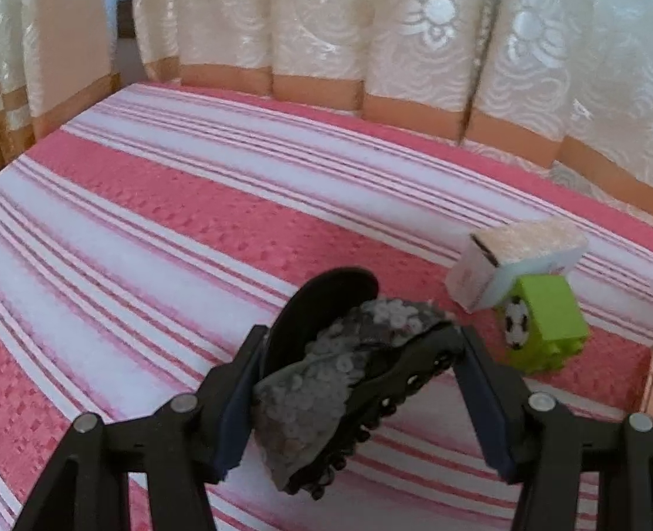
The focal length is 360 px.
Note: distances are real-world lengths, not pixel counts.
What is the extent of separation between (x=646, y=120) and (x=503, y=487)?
315 mm

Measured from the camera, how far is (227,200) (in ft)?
0.734

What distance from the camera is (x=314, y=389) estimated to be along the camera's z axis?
0.294 ft

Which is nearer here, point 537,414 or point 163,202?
point 537,414

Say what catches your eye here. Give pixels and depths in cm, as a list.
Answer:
- striped pink cover (151,216): 20.8 cm

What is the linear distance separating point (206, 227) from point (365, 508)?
170 millimetres

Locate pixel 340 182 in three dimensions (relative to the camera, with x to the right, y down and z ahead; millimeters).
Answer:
(9, -57, 245)

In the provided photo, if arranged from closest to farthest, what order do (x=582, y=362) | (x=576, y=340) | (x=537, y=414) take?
(x=537, y=414), (x=576, y=340), (x=582, y=362)

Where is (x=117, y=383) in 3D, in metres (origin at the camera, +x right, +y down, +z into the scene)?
(-0.095, 0.054, 0.136)

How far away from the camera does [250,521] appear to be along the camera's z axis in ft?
0.347

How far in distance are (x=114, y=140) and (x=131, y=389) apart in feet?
0.786

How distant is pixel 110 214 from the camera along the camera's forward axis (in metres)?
0.207

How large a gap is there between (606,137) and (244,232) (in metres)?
0.323

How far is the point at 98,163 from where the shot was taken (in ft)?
0.804

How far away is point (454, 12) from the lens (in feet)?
0.693

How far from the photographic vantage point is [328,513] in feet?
0.362

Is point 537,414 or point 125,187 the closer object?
point 537,414

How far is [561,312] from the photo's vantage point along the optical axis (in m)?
0.140
